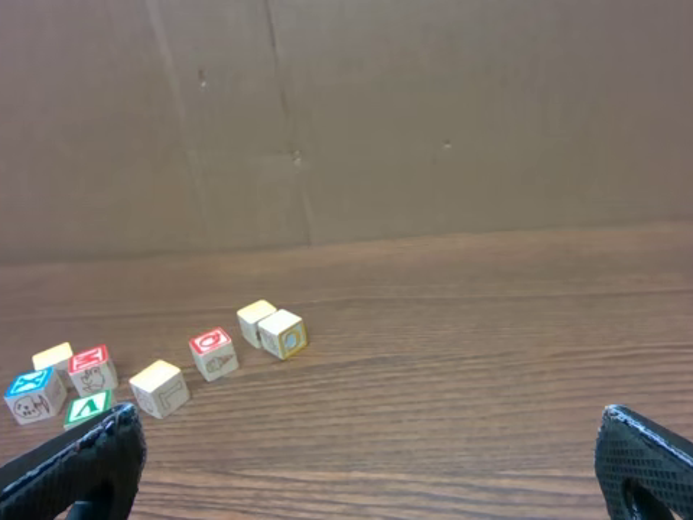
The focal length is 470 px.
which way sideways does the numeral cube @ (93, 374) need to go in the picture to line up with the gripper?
Right.
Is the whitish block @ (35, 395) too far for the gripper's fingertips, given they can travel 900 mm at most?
No.
